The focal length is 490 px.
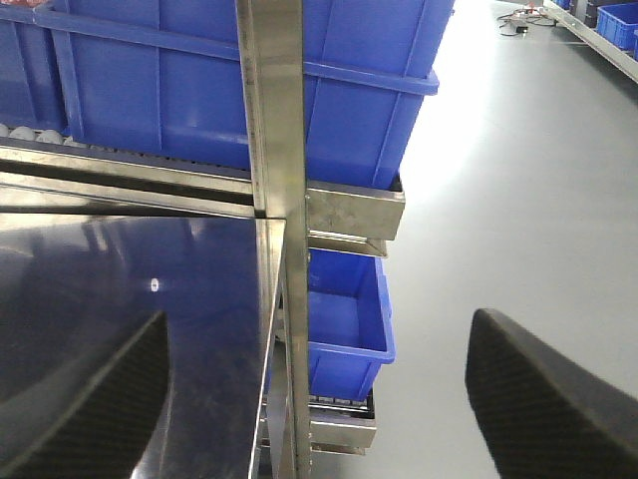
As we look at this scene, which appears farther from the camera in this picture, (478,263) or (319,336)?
(478,263)

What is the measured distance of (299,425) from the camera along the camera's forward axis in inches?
36.24

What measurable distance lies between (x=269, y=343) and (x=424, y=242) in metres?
1.462

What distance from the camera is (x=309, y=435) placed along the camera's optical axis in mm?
959

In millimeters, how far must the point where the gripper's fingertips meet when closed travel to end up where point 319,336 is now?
1082

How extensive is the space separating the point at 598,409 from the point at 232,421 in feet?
1.155

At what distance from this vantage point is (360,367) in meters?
0.966

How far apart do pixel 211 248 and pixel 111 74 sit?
25.5cm

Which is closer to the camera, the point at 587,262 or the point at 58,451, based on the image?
the point at 58,451

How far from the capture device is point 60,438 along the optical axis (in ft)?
0.237

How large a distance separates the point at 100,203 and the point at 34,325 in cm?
20.0

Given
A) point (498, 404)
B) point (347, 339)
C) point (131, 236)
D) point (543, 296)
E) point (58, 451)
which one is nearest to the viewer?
point (58, 451)

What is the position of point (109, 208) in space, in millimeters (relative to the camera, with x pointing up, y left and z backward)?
(18, 261, -622)

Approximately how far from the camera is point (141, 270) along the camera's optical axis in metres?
0.527

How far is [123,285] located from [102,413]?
45.1 cm

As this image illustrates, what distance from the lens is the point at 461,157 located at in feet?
7.786

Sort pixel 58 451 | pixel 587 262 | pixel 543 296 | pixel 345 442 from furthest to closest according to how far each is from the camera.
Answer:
pixel 587 262 → pixel 543 296 → pixel 345 442 → pixel 58 451

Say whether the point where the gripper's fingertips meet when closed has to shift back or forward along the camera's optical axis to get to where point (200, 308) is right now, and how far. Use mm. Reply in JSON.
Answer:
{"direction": "forward", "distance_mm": 363}

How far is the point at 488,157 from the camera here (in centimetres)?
237.8

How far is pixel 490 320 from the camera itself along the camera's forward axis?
0.110 m

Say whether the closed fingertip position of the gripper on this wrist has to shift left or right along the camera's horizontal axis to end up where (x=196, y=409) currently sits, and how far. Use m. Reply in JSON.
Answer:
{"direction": "left", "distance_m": 0.095}

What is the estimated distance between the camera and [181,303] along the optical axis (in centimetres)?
48.9

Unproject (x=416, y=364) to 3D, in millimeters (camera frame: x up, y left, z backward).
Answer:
(-405, -282, -1403)

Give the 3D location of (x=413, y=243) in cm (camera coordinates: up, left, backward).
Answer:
(-8.0, -35.9, -183.7)

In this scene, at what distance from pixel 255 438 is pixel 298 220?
0.962ft

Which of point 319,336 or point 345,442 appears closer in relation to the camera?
point 345,442

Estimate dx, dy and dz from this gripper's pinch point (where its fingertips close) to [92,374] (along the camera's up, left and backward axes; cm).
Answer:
(0.4, 3.9, 3.4)
